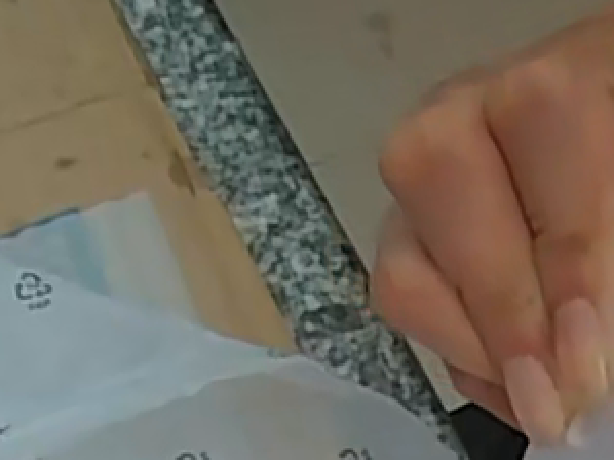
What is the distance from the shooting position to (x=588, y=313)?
0.146 m

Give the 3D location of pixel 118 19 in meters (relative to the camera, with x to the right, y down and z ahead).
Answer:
(-0.068, -0.076, 0.438)

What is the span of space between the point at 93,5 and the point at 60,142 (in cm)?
6.4

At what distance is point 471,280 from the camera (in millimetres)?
158

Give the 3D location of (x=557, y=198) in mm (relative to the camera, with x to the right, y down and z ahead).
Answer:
(32, -4, 148)

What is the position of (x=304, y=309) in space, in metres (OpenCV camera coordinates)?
(0.000, 0.025, 0.361)

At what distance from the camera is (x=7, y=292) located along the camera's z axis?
0.325m

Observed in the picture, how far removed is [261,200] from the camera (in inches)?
15.19

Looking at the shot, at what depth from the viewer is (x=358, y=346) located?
35.1 cm

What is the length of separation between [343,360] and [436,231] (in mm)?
196

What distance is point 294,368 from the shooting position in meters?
0.309

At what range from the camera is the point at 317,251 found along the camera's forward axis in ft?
1.220

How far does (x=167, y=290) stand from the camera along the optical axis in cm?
36.9

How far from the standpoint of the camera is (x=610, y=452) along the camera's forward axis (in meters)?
0.149

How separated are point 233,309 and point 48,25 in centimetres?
13.5

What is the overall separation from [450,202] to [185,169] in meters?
0.248
